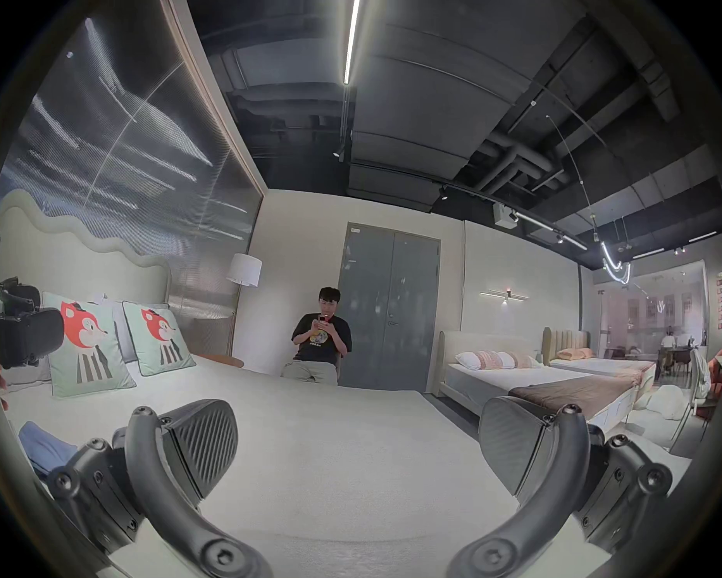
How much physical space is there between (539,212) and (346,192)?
3.652 metres

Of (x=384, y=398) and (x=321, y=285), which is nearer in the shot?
(x=384, y=398)

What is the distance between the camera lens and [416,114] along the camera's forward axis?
1.565 metres

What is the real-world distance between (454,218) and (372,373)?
109.80 inches

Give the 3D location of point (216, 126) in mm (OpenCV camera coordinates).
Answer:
(-1426, -1616, 1487)

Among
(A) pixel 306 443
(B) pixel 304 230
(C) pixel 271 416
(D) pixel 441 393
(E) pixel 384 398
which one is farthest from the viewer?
(B) pixel 304 230

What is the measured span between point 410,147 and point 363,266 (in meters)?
1.692

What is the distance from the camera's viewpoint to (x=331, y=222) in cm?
314.1

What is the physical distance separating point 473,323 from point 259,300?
10.429 ft

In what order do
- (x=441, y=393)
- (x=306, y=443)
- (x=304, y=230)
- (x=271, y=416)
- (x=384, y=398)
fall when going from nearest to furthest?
1. (x=306, y=443)
2. (x=271, y=416)
3. (x=384, y=398)
4. (x=441, y=393)
5. (x=304, y=230)

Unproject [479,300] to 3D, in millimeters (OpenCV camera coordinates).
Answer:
(1877, 172, 3185)

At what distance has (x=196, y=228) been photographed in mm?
1667

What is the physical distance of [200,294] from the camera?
1.874 m

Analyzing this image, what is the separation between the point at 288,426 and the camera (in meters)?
0.684

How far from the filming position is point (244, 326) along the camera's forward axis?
2.734 m

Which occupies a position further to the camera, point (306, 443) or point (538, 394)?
point (538, 394)

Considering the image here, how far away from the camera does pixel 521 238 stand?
3.450m

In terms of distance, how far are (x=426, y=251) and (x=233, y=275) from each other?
2.635 metres

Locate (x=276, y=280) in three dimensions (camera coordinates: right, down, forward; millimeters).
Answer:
(-1172, -121, 2920)

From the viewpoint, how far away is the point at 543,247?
3484mm

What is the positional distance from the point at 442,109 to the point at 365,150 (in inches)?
39.87

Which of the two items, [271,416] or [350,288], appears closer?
[271,416]

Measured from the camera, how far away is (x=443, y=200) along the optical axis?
3427 millimetres
